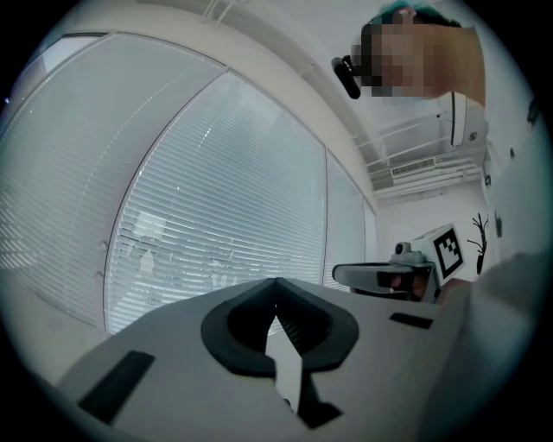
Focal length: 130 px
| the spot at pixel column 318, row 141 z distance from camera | 110.8 centimetres |
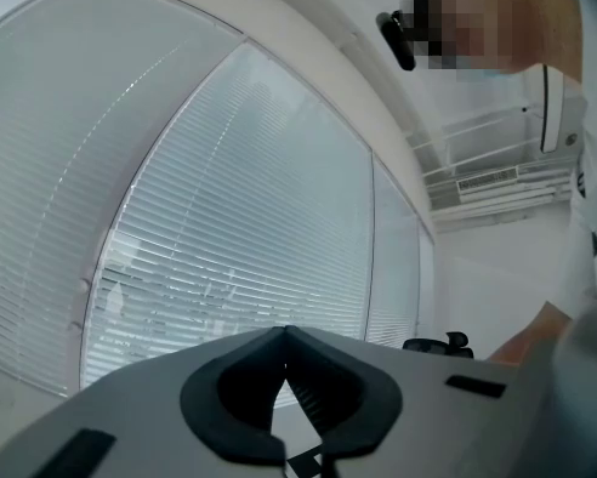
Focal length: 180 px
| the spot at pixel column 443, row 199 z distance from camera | 266.2 centimetres |
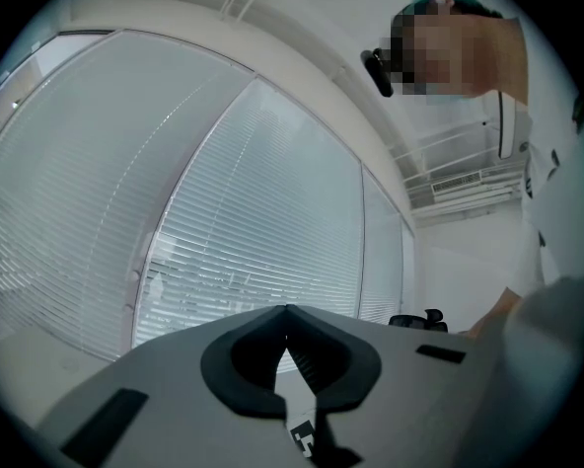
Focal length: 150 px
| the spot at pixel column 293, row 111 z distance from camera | 81.3 centimetres |
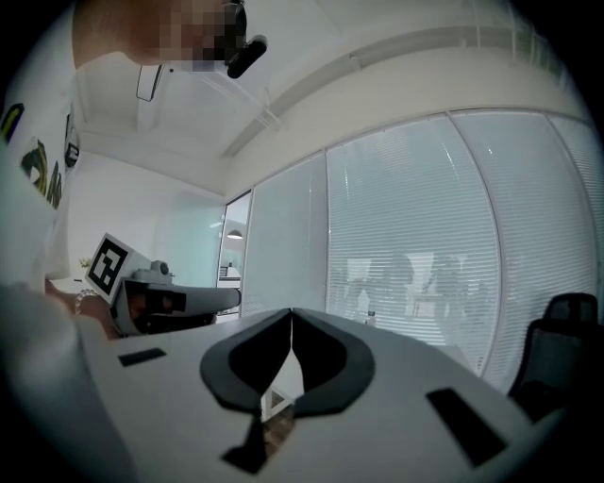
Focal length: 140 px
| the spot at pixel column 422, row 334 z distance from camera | 59.0 centimetres |
